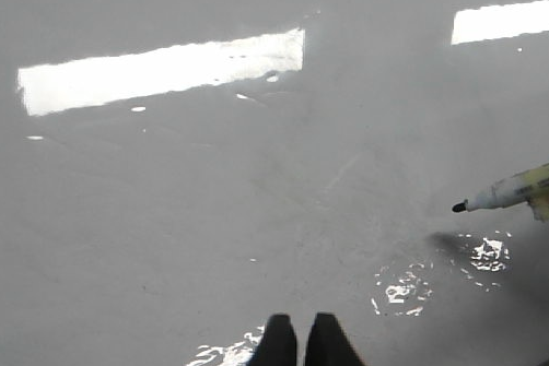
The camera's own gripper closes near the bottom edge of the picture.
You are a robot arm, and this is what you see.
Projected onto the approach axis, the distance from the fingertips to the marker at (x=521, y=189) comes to 17.8cm.
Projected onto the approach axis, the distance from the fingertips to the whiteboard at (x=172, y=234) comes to 12.9cm.
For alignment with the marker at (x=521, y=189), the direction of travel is right.
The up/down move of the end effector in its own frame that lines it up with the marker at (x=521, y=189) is 2.6cm down.
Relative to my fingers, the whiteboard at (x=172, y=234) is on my left.
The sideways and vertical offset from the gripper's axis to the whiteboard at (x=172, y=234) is 5.8cm to the left and 2.9cm down.
